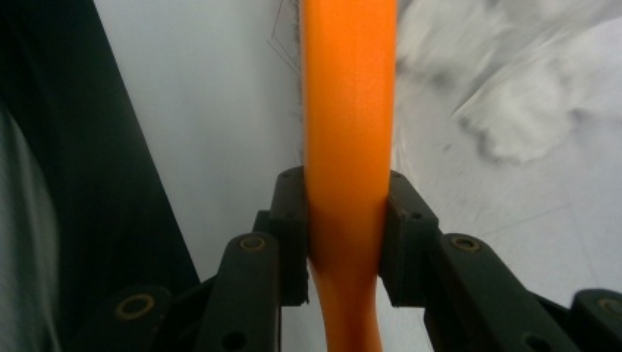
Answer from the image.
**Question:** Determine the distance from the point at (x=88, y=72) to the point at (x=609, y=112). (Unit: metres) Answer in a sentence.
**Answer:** The distance from the point at (x=88, y=72) to the point at (x=609, y=112) is 0.285 m.

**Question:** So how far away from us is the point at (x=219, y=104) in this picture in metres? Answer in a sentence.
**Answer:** From the lens, the point at (x=219, y=104) is about 0.176 m away.

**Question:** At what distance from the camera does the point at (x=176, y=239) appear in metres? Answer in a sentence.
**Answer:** By my estimate, the point at (x=176, y=239) is 0.187 m from the camera.

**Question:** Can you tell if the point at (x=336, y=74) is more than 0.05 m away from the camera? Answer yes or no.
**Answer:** Yes

